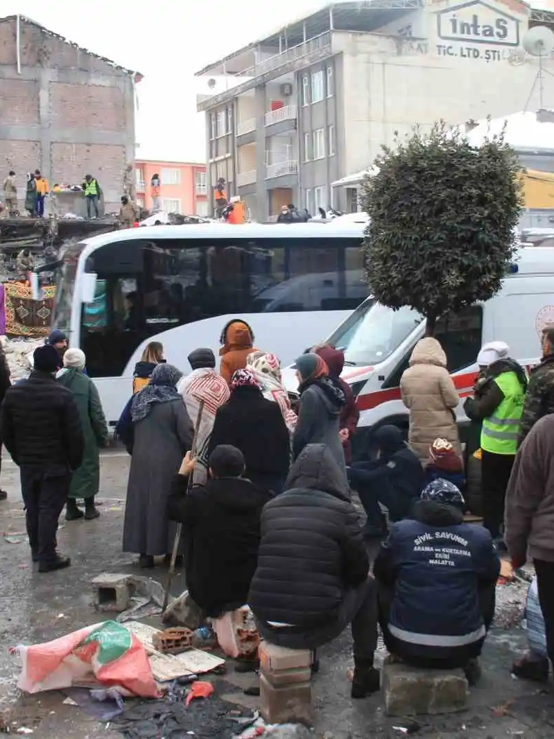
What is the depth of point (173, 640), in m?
5.594
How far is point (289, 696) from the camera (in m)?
4.672
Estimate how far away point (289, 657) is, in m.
4.684
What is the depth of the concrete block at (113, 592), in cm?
655.1
